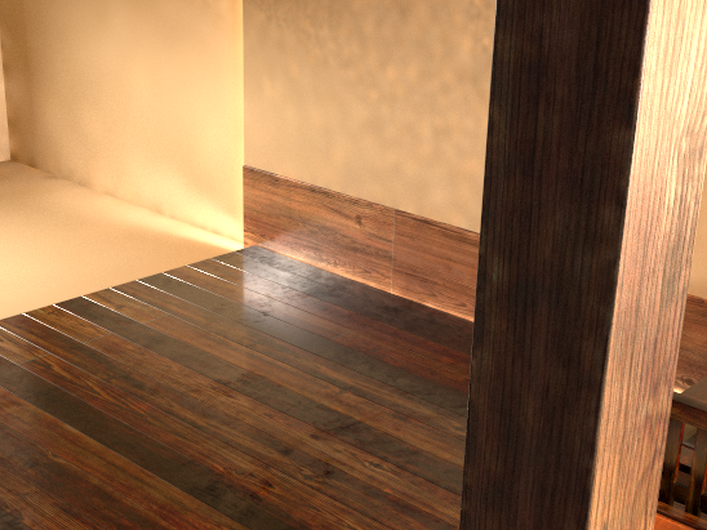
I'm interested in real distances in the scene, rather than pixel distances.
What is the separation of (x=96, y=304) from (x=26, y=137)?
6.54ft

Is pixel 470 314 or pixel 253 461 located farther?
pixel 470 314

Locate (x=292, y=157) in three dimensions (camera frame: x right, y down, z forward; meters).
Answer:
(-0.23, -0.41, 4.38)

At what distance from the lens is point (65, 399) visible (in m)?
3.30

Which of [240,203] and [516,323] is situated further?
[240,203]

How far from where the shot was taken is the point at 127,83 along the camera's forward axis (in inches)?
199

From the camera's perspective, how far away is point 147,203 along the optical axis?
5.16 metres

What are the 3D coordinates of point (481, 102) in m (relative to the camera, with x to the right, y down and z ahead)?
(0.42, -0.53, 3.71)

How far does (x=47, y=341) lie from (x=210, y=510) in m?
1.17

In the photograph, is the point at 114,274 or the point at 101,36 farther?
the point at 101,36

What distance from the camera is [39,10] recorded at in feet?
17.6

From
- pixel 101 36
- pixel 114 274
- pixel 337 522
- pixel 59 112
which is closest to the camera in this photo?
pixel 337 522

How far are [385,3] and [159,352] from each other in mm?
1391

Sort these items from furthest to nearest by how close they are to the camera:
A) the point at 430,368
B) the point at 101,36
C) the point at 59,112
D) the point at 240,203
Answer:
the point at 59,112
the point at 101,36
the point at 240,203
the point at 430,368

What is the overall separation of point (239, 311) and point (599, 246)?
329 centimetres

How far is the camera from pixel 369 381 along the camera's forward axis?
346 cm

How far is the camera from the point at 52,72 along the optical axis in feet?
17.7

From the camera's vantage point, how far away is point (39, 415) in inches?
126

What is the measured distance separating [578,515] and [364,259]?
3.45m

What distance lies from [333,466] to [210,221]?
2.13 meters

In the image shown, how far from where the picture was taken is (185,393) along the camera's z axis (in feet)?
11.0

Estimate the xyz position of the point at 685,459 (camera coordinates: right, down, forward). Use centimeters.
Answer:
(70, 41, 236)

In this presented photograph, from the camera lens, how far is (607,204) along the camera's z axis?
712mm
